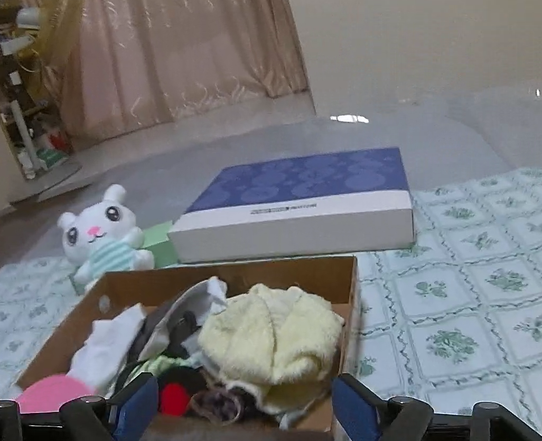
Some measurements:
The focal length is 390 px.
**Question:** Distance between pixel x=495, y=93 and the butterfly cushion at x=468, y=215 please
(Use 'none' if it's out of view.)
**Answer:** none

**Question:** What's the camera's distance to pixel x=464, y=114?
**Answer:** approx. 1000 millimetres

**Question:** What depth would a depth sensor at the camera report for pixel x=308, y=183?
**Answer:** approx. 627 millimetres

**Question:** Distance from the yellow cloth at x=277, y=337 to pixel x=510, y=332? (Use 'none' if it's out of view.)
**Answer:** approx. 237 millimetres

